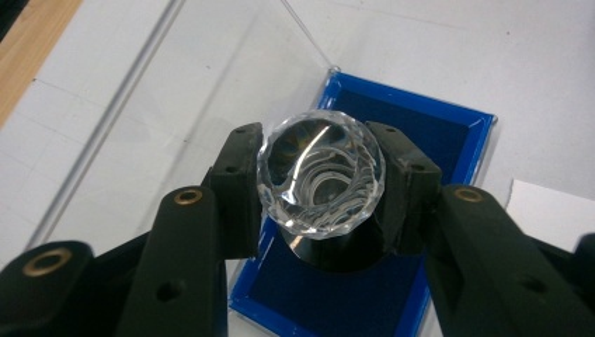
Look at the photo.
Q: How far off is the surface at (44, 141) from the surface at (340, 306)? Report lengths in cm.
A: 23.5
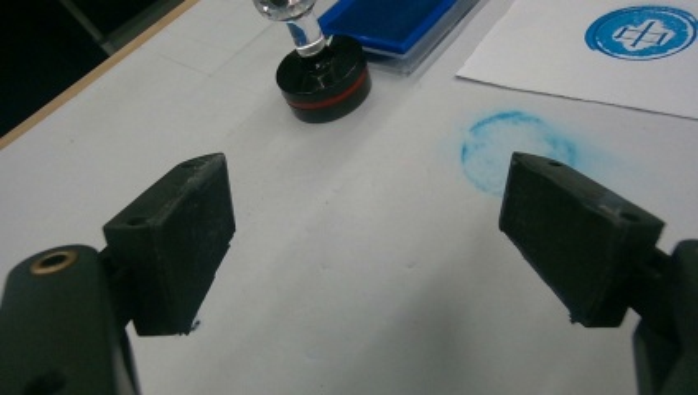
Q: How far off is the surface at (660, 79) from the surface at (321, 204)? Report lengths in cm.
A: 15.9
